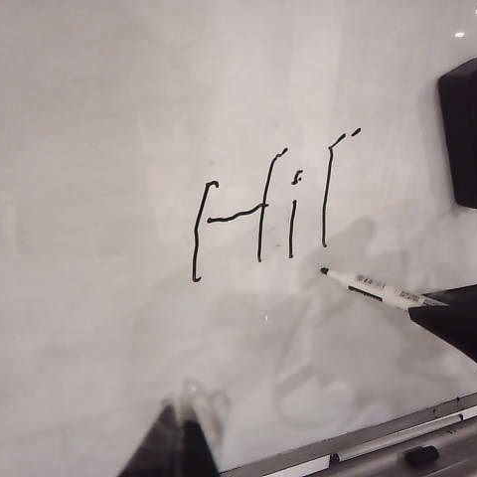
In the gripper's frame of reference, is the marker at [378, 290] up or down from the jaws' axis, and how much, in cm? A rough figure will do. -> 12 centimetres down
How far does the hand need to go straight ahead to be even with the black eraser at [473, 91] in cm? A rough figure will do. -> 31 centimetres
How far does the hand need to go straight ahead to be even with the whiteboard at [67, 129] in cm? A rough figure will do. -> 20 centimetres
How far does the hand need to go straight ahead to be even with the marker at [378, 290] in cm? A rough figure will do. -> 22 centimetres
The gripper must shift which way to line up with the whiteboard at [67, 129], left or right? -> left
